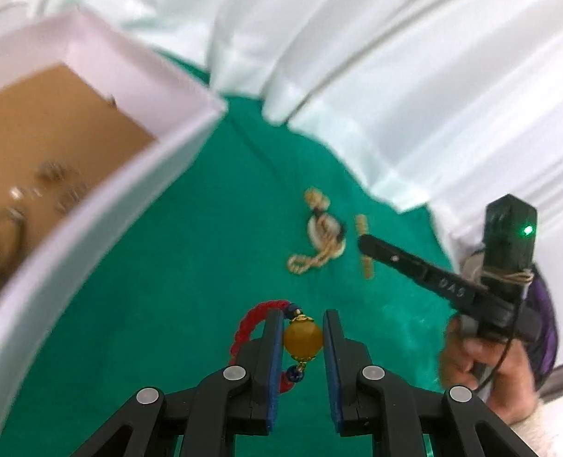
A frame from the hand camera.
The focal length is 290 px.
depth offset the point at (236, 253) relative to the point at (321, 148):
-28.4 centimeters.
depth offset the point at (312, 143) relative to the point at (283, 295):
26.1 centimeters.
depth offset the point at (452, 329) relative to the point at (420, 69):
-28.4 centimeters.
